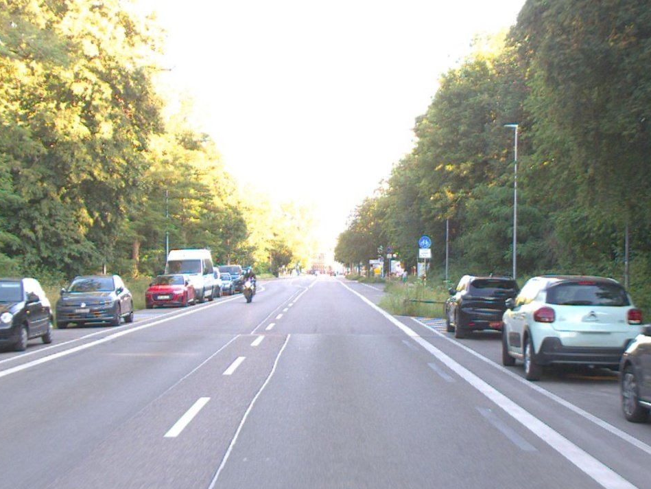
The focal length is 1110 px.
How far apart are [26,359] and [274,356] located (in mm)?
4583

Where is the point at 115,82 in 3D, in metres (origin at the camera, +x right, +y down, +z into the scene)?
(-10.34, -7.60, 55.11)

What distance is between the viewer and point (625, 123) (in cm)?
2356

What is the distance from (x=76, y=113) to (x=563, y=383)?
4241cm

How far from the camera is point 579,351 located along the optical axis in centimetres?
1553

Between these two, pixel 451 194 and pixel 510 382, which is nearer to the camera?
pixel 510 382

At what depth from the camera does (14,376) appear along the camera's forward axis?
16.8m

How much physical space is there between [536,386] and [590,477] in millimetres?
6755

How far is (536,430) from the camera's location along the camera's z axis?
422 inches

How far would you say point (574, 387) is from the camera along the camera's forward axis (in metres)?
14.9

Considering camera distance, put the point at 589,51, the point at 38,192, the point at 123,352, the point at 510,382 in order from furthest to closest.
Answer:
1. the point at 38,192
2. the point at 589,51
3. the point at 123,352
4. the point at 510,382

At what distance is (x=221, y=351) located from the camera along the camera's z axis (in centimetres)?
2040

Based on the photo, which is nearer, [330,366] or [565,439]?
[565,439]

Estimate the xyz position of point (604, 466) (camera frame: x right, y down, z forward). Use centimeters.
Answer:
(223, 169, 880)

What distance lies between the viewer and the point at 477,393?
13.9 m

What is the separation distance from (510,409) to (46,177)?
45.4 meters

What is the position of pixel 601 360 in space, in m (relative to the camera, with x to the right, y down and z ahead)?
(3.91, 1.56, 15.56)

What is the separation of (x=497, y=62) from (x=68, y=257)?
91.2 ft

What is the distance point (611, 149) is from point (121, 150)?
34584 millimetres

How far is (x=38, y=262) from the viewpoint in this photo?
54517 millimetres

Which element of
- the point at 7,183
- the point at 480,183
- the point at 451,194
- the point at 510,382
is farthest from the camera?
the point at 451,194

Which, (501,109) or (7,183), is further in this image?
(501,109)

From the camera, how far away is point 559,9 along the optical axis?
75.7 ft
